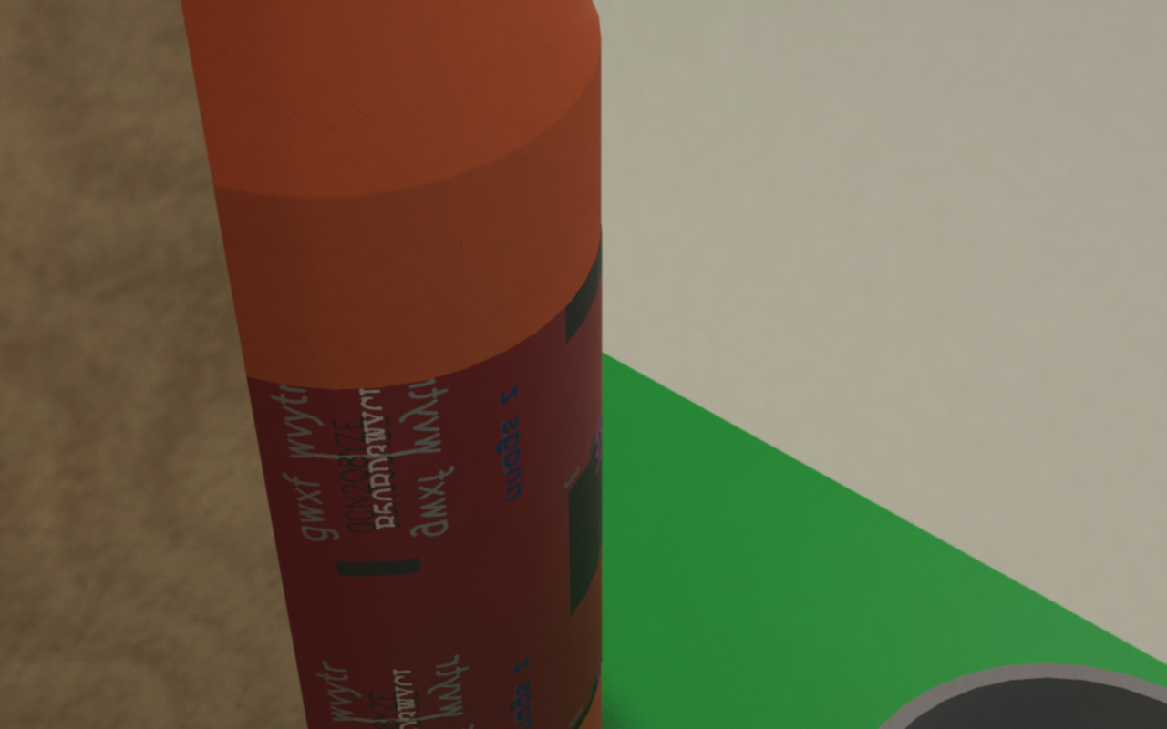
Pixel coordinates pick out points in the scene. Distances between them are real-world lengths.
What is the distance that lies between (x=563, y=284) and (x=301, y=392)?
43 millimetres

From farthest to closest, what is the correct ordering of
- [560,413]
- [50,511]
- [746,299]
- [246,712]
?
1. [746,299]
2. [560,413]
3. [246,712]
4. [50,511]

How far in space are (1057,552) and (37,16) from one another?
1.361 metres

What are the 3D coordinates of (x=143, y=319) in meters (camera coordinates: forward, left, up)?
(0.199, 0.046, 0.005)

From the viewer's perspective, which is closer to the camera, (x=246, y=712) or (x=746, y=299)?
(x=246, y=712)

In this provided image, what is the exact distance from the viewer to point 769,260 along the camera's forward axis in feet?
5.621

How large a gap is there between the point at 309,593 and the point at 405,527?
0.079 feet

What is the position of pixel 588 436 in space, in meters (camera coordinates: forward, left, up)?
(0.322, -0.001, -0.012)

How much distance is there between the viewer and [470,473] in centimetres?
29.8

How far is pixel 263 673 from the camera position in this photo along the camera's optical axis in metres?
0.244

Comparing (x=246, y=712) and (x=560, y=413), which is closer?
(x=246, y=712)

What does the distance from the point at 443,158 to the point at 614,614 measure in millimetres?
205

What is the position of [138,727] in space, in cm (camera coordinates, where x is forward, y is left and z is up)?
(23.7, 5.5, -4.5)

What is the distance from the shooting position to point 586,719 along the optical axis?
1.223 feet

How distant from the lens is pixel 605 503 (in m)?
0.467

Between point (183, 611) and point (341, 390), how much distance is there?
0.059 metres

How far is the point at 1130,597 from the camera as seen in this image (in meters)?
1.425

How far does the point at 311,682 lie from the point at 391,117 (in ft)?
0.391

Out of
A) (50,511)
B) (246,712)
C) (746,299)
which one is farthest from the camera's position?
(746,299)

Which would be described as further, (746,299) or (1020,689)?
(746,299)

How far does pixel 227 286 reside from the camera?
0.203 m

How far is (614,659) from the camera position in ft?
1.417

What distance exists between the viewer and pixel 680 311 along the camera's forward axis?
1.664 metres
